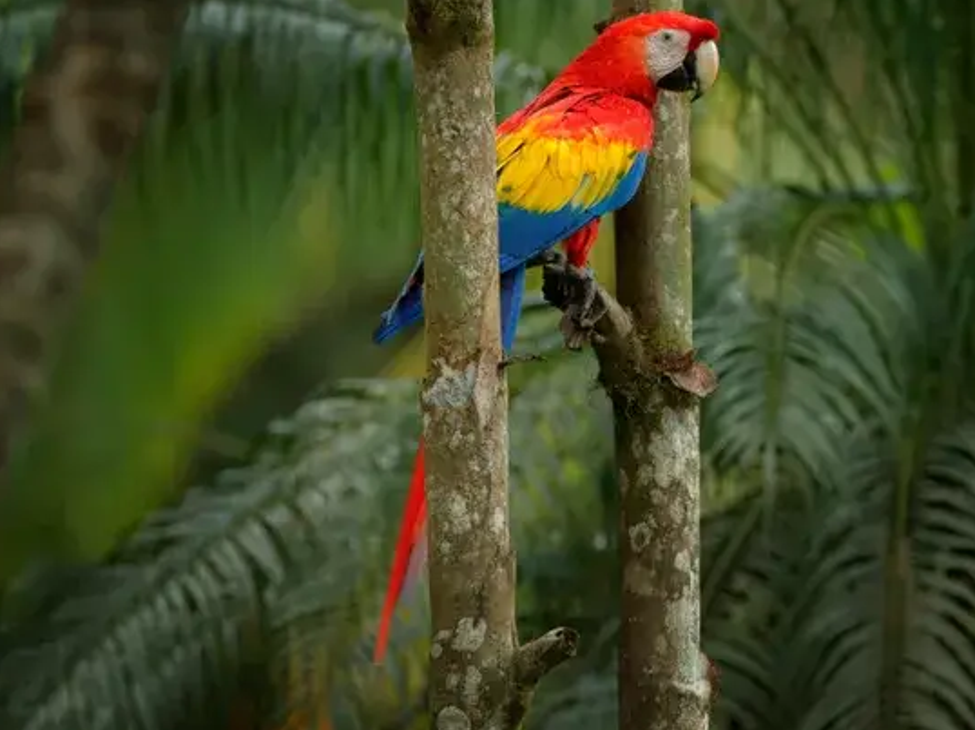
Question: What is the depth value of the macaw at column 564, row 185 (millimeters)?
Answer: 2350

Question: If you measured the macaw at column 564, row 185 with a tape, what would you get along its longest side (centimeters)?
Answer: 78.0

